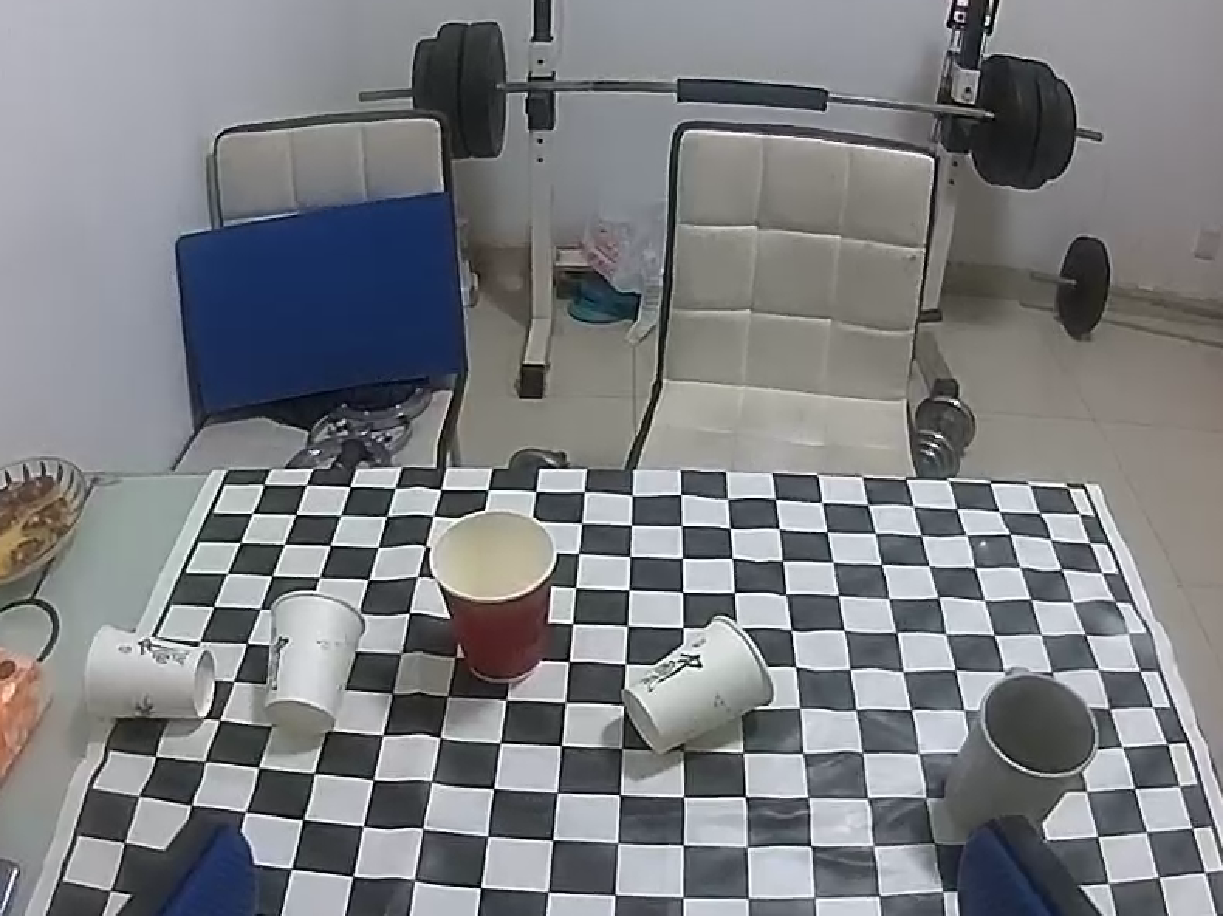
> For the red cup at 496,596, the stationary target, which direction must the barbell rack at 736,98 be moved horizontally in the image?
left
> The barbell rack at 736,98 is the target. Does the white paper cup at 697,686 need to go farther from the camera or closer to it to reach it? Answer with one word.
farther
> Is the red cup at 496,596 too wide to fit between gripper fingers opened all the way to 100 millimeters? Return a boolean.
false
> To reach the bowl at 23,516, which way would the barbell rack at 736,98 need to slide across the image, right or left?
left
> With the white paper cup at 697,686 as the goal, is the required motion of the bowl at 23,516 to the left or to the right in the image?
right
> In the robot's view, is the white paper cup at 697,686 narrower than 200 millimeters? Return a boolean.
true
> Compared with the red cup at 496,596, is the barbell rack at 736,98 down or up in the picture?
up
